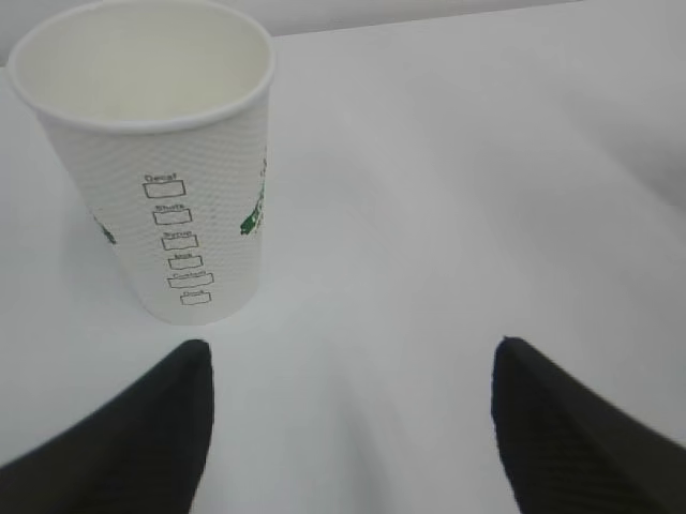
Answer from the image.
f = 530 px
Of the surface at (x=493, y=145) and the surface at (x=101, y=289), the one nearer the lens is the surface at (x=101, y=289).
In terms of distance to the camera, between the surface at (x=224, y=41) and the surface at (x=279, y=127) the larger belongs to the surface at (x=279, y=127).
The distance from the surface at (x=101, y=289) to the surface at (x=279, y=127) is 16.1 cm.
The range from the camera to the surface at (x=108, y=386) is 22.0 cm.
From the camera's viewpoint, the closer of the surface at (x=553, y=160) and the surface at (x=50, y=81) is the surface at (x=50, y=81).
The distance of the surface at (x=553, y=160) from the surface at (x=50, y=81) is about 28.6 cm.
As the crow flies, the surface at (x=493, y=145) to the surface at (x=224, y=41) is 20.8 cm.
